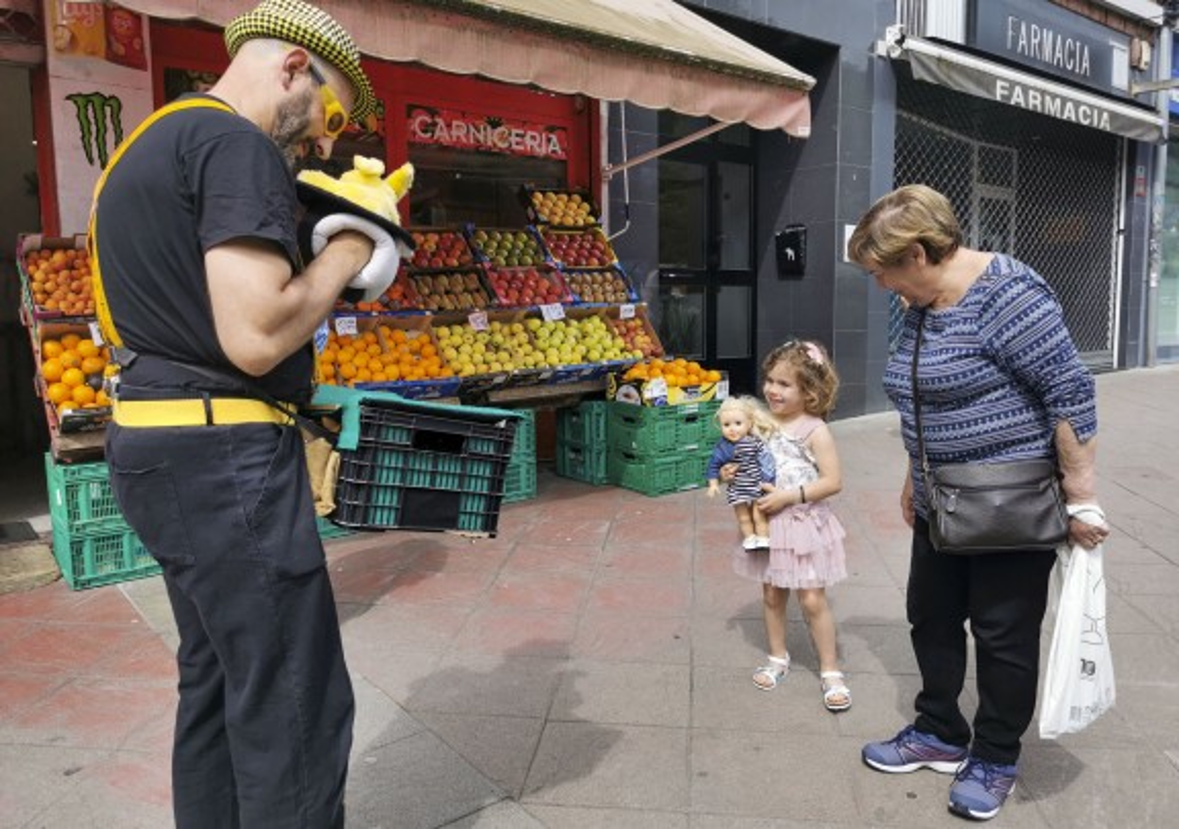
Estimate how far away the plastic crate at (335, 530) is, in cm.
562.9
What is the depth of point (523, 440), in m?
6.543
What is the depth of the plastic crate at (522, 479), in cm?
653.1
